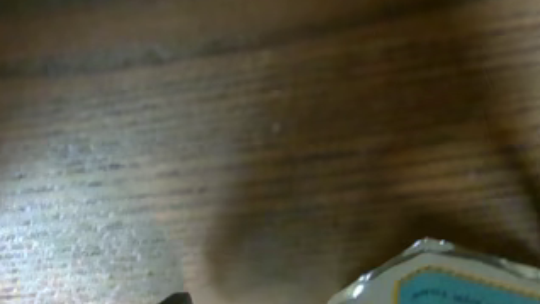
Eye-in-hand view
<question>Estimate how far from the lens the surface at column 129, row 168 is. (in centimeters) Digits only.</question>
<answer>9.4</answer>
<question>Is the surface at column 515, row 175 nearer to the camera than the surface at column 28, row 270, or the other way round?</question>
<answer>surface at column 515, row 175</answer>
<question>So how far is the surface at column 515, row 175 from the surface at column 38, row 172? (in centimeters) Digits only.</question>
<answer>7.7</answer>
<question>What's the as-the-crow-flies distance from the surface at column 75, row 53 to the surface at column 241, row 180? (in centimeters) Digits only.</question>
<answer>3.1</answer>
